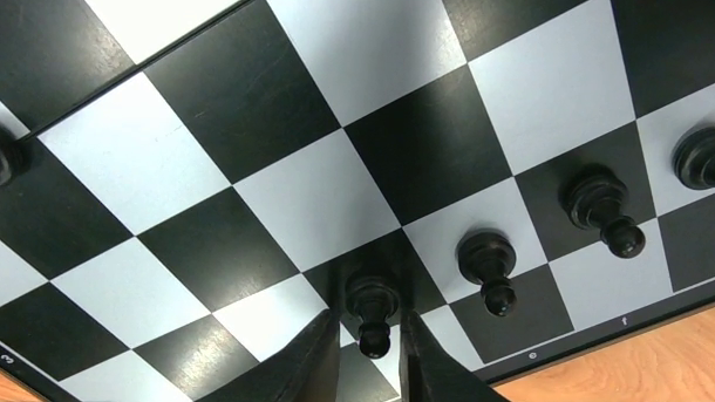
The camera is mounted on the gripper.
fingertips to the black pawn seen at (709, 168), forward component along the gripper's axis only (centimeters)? 1.2 centimeters.
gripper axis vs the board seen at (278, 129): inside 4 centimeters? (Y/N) N.
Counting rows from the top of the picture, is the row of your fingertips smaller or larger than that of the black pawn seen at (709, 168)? Larger.
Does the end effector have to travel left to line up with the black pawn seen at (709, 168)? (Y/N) N.
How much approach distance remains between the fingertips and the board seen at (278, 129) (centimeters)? 1.7 centimeters.
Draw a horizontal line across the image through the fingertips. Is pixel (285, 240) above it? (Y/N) Y.
